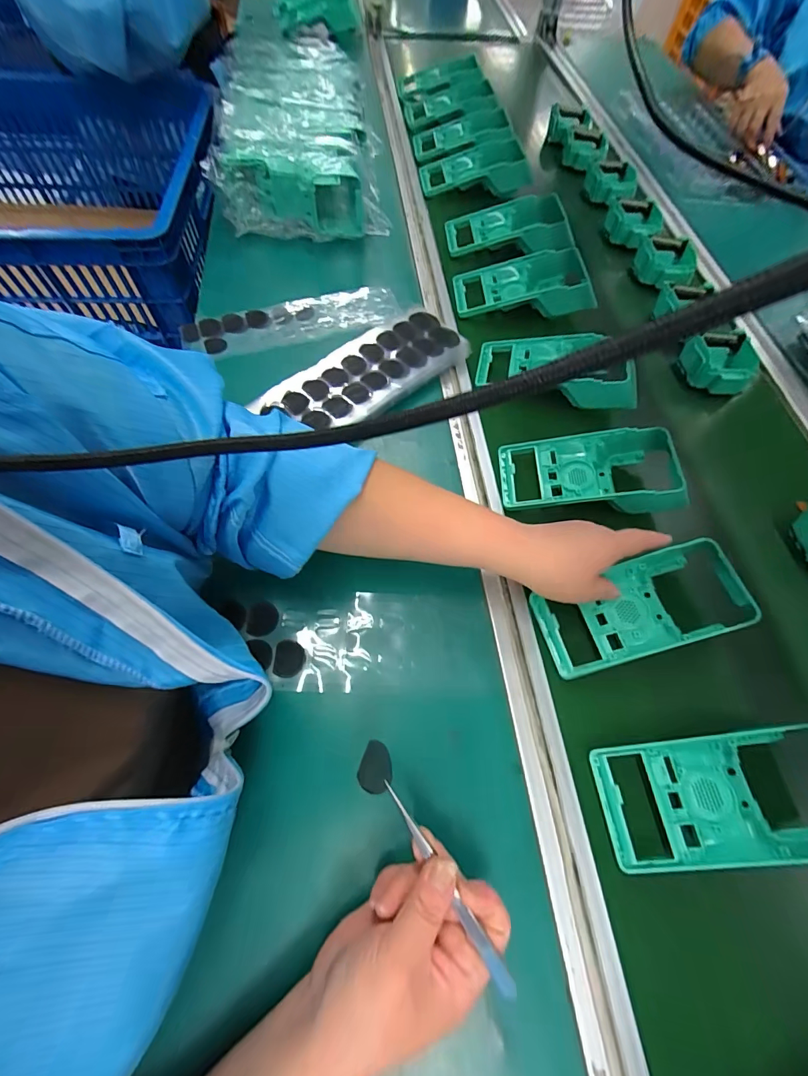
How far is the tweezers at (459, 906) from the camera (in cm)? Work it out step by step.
Opposite edges: (388, 783), (512, 1000)
Real size parallel to the image plane ~ 14.8 cm
Size in the image = sqrt((512 - 388)**2 + (1000 - 783)**2) = 250 px
Focal length ~ 420 px
Distance from the camera = focal length * real size / size in the image = 420 * 14.8 / 250 = 24.9 cm
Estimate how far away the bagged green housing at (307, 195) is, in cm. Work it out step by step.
Opposite edges: (213, 188), (378, 199)
Real size parallel to the image plane ~ 24.6 cm
Size in the image = sqrt((378 - 213)**2 + (199 - 188)**2) = 165 px
Distance from the camera = focal length * real size / size in the image = 420 * 24.6 / 165 = 62.6 cm
